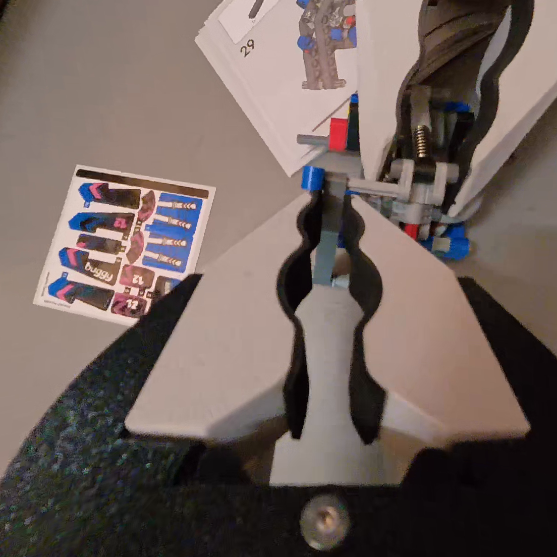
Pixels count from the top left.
pixel x=417, y=415 depth estimate: 7 cm.
estimated 3D distance, pixel x=230, y=312 to pixel x=417, y=415: 4 cm.
pixel x=191, y=432 distance from pixel x=527, y=145: 19 cm.
closest between pixel x=191, y=432 and pixel x=293, y=453: Pixel x=191, y=432.
pixel x=86, y=38 z-depth: 25 cm.
pixel x=193, y=143–pixel x=293, y=453 distance: 17 cm.
